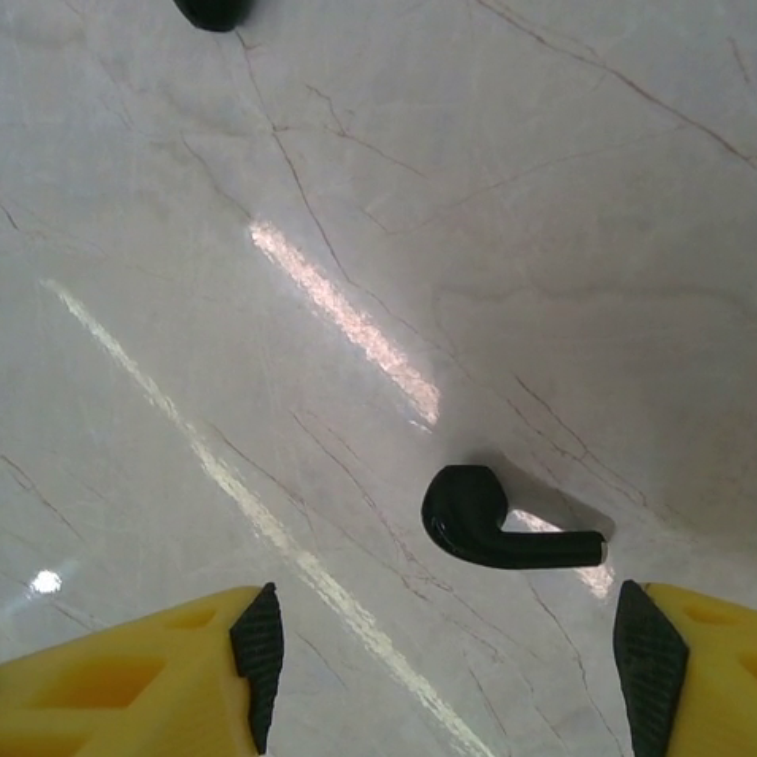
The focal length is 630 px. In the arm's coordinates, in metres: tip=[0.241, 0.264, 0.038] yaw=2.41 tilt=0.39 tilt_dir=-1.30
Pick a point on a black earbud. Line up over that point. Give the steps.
Black earbud: pixel (467, 500)
Spot straight below the gripper: (479, 560)
Error right in the image ≈ -0.003 m
Error up in the image ≈ 0.009 m
Image right, in the arm's axes = (cos(yaw), sin(yaw)) = (cos(2.41), sin(2.41)) = (-0.744, 0.668)
Image up, in the arm's axes = (-sin(yaw), cos(yaw)) = (-0.668, -0.744)
Move = error right × image right + error up × image up = -0.003 × (-0.744, 0.668) + 0.009 × (-0.668, -0.744) = (-0.004, -0.009) m
Goal = tip + move = (0.241, 0.264) + (-0.004, -0.009) = (0.237, 0.255) m
Length of the move = √((-0.004)² + (-0.009)²) = 0.010 m
Already lined up (within 0.02 m)? 0.010 < 0.02, so yes
